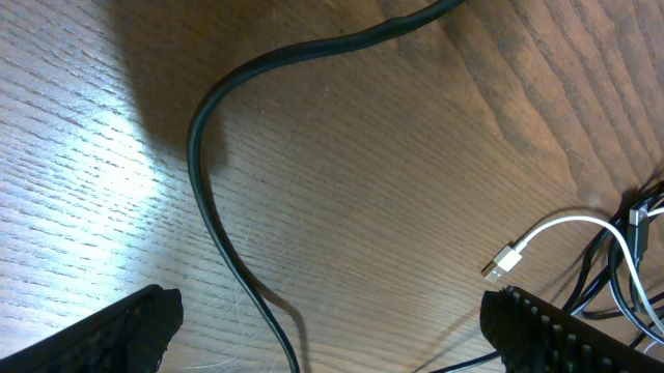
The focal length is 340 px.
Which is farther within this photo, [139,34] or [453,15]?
[453,15]

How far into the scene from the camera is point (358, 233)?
0.567 ft

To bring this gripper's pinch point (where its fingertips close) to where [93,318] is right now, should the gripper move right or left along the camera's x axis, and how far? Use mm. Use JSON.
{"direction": "left", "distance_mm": 51}

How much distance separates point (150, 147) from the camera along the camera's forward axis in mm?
124

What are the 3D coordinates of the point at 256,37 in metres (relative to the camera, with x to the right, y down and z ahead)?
(-0.027, -0.052, 0.116)

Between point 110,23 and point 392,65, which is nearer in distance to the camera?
point 110,23

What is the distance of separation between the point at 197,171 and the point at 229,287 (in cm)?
6.5

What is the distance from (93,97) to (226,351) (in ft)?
0.472

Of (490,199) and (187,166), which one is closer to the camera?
(187,166)

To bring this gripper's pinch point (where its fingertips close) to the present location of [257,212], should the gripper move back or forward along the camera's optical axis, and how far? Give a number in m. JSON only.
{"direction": "forward", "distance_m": 0.055}

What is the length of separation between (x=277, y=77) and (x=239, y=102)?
1.7 centimetres

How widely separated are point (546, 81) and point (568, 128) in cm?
3.7

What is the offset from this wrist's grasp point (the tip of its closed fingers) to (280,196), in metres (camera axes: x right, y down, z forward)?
(-0.023, -0.030, 0.054)

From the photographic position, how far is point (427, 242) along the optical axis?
0.629 feet

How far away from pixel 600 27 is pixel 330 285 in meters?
0.183

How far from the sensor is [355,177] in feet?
0.512

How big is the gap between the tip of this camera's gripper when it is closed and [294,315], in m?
0.102

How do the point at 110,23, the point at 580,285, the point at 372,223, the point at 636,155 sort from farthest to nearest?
the point at 580,285
the point at 636,155
the point at 372,223
the point at 110,23

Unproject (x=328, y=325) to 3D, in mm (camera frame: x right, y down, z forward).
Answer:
(-4, 83, 201)

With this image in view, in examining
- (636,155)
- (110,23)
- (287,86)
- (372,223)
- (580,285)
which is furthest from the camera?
(580,285)

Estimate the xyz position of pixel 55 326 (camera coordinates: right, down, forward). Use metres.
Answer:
(-0.123, 0.062, 0.147)

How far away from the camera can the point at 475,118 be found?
0.524ft

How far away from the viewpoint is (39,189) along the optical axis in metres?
0.119

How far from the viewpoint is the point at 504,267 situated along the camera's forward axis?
0.733 feet

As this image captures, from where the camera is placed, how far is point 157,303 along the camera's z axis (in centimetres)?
9.0

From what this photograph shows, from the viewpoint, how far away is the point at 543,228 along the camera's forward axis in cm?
21.7
